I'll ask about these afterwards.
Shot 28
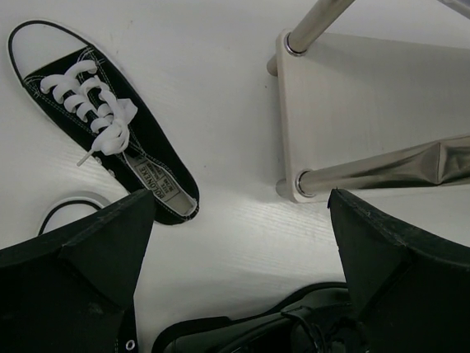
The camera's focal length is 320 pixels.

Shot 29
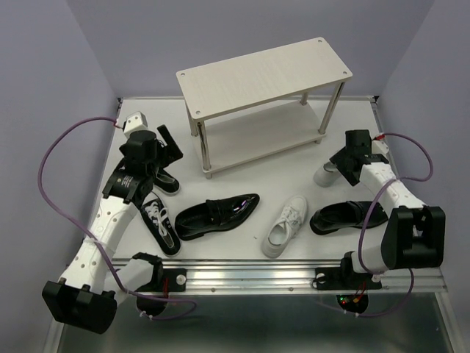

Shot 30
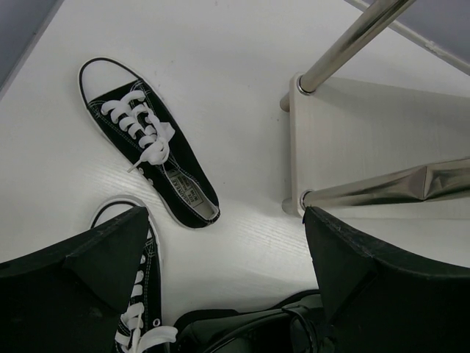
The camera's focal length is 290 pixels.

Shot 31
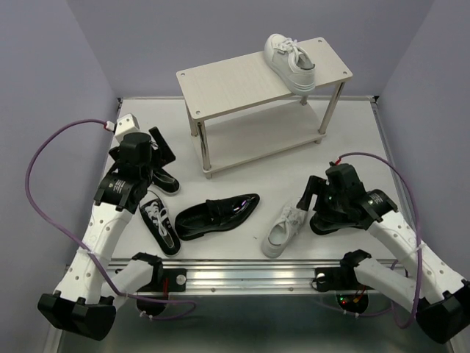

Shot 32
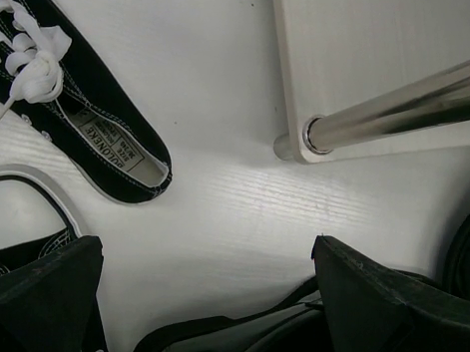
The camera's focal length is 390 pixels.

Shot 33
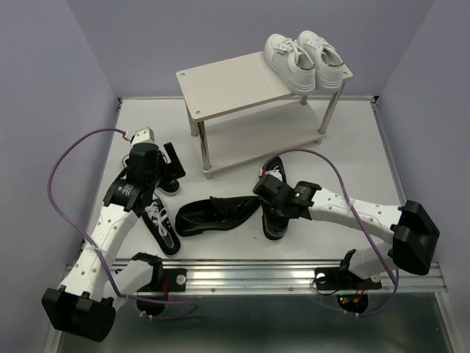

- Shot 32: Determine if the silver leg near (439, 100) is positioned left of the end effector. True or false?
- false
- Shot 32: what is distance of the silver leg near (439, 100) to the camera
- 7.1 inches
